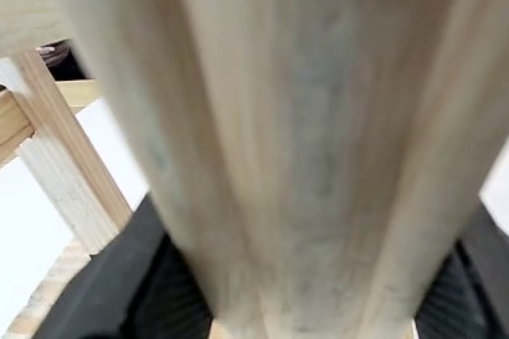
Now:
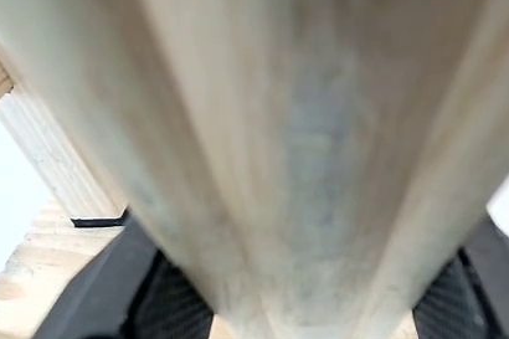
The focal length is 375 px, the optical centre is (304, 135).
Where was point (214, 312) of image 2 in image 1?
on the gripper
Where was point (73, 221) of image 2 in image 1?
hidden
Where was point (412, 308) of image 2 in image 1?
on the gripper
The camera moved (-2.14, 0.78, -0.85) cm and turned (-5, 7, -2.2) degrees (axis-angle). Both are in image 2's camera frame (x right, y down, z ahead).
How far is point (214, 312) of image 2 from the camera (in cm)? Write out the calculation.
Same point in image 1: it moves with the camera, so can't triangulate
Depth by eye ~ 7.8 cm
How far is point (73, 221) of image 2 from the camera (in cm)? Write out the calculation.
Same point in image 1: hidden, so can't triangulate
Depth by eye ~ 24.1 cm
